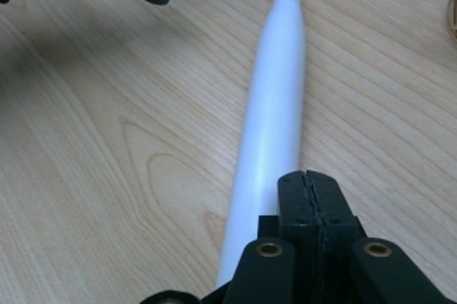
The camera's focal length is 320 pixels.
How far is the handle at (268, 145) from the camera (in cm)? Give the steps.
Actual size ≈ 2.4 cm
Endpoints: (242, 141), (299, 150)
Size in pixels = √((299 − 242)² + (150 − 141)²) = 58 px
Distance = focal length × actual size ÷ size in pixels = 320 × 2.4 ÷ 58 = 13.2 cm
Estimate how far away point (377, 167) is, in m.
0.138
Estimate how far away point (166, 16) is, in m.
0.198
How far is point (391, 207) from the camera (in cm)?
12.9
